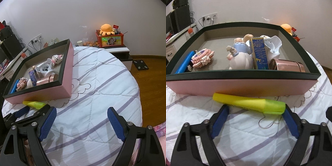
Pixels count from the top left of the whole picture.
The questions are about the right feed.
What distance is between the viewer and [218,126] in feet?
0.249

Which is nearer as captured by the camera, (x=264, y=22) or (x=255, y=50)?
(x=255, y=50)

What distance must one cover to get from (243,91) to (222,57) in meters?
0.115

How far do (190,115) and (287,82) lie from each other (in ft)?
0.526

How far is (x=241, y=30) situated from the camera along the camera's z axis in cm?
23.0

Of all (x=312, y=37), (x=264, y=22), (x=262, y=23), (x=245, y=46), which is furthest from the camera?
(x=312, y=37)

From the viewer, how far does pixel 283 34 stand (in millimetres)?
194

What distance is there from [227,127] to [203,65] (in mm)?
130

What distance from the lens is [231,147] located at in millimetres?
79

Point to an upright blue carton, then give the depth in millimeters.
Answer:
[260,53], 107 millimeters

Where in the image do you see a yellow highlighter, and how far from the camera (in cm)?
(248, 103), 9.8 cm

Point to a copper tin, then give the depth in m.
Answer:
[289, 66], 0.100 m

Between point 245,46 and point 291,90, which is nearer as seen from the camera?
point 291,90

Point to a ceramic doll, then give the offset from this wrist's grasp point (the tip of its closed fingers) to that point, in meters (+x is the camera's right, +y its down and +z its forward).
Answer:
[238, 56], offset (-0.025, -0.077, -0.016)

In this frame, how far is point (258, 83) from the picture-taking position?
9.3cm

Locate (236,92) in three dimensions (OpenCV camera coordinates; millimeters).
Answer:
(-18, 13, 109)

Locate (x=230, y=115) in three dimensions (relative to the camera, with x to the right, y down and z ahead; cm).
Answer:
(-2.7, 4.8, 10.6)

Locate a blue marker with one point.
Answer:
(184, 62)

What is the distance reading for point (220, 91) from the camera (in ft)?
0.353

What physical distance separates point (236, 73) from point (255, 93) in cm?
4.6

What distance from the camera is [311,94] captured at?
12.4cm

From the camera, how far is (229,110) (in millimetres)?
111

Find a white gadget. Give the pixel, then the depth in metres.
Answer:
(274, 44), 0.140 metres
